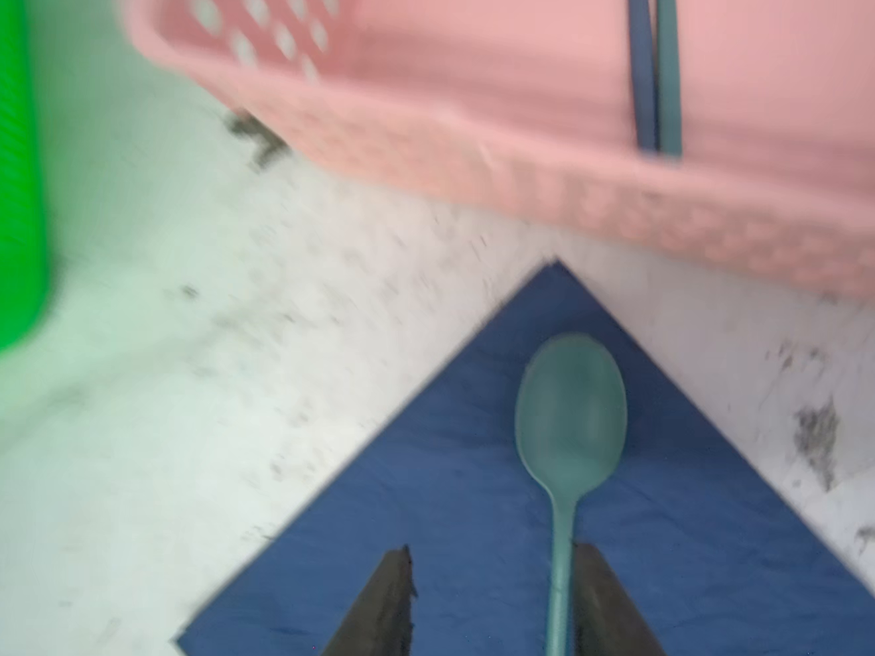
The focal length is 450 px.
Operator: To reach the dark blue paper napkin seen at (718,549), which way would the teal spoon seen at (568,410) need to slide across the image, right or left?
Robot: Right
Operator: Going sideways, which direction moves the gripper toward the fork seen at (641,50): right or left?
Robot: Right
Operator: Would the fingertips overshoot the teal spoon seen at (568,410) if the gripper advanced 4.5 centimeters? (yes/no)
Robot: No
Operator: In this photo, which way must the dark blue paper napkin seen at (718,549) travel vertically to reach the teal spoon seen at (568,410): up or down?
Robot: Up
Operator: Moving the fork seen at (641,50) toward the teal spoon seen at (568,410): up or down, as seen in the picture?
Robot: Down
